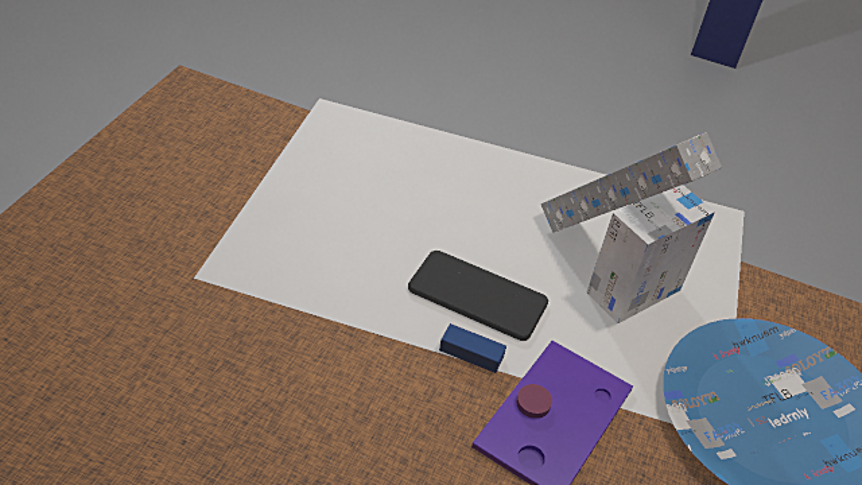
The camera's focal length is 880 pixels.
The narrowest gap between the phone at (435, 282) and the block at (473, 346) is 3 centimeters.
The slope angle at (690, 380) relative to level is 21°.
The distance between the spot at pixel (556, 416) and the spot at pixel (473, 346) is 11 centimeters.
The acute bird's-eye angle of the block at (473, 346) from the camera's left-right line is 23°.
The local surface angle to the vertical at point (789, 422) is 90°.
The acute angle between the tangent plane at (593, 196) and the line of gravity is 0°.
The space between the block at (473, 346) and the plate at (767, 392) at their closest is 16 centimeters.
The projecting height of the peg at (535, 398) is 1 centimeter.
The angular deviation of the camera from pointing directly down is 45°.
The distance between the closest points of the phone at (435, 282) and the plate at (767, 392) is 14 centimeters.
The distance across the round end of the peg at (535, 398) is 3 centimeters.
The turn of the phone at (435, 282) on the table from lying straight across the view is 26°.
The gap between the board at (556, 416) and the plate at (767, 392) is 3 centimeters.
